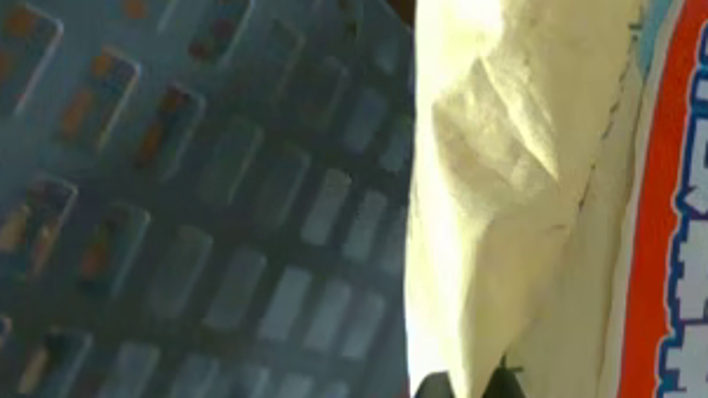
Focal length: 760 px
Input: What's the depth of the spot at (x=348, y=111) in this frame?
[1] 75.8 cm
[2] 46.1 cm
[3] 28.0 cm
[4] 17.0 cm
Output: [3]
Input: Range to the spot at (x=310, y=87)?
[1] 26.4 cm
[2] 57.8 cm
[3] 126.6 cm
Output: [1]
Input: Would you say the spot at (x=395, y=90) or the spot at (x=113, y=291) is farther from the camera?
[1] the spot at (x=113, y=291)
[2] the spot at (x=395, y=90)
Output: [2]
Input: how far the spot at (x=291, y=357) from the spot at (x=113, y=291)
[1] 8.1 cm
[2] 17.2 cm
Output: [1]
Input: depth of the spot at (x=291, y=357)
[1] 28.9 cm
[2] 15.5 cm
Output: [1]
Input: How far into the scene is the spot at (x=87, y=120), counting from the camera?
[1] 49.7 cm
[2] 76.2 cm
[3] 32.4 cm
[4] 21.1 cm
Output: [4]
Input: distance from camera to the spot at (x=15, y=216)?
[1] 20.5 cm
[2] 38.3 cm
Output: [1]
Input: distance from the spot at (x=15, y=216) to the spot at (x=87, y=120)?
[1] 1.0 cm
[2] 1.7 cm
[3] 2.9 cm
[4] 0.6 cm
Output: [3]
